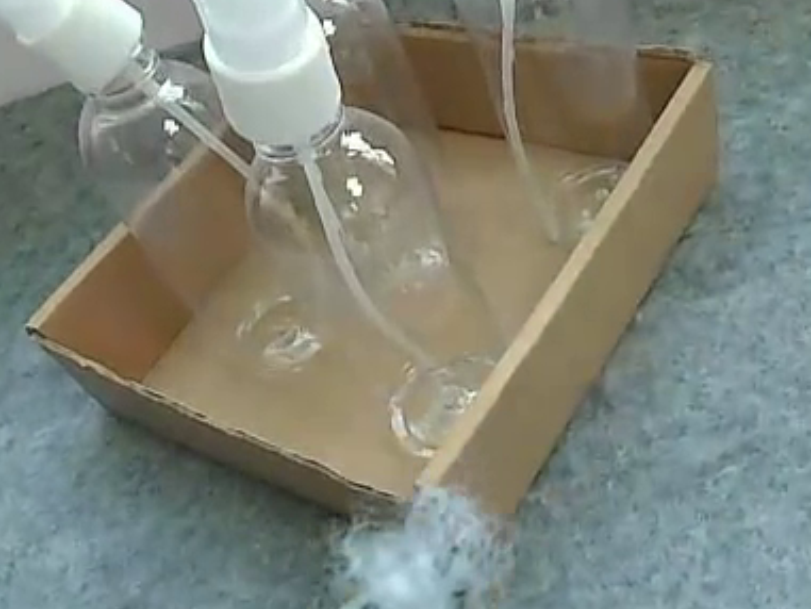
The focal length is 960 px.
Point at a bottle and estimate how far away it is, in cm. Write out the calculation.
Pixel: (341, 207)
Opposite edges: (248, 210), (394, 126)
Apparent span = √((394 - 248)² + (210 - 126)²) = 168 px
Actual span ≈ 3.6 cm
Distance = focal length · actual span / apparent span = 960 · 3.6 / 168 = 20.6 cm
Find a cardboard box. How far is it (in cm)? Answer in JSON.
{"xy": [313, 437], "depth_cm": 27.7}
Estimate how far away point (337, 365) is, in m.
0.292
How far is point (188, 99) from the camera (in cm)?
23.6
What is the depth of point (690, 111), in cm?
26.0
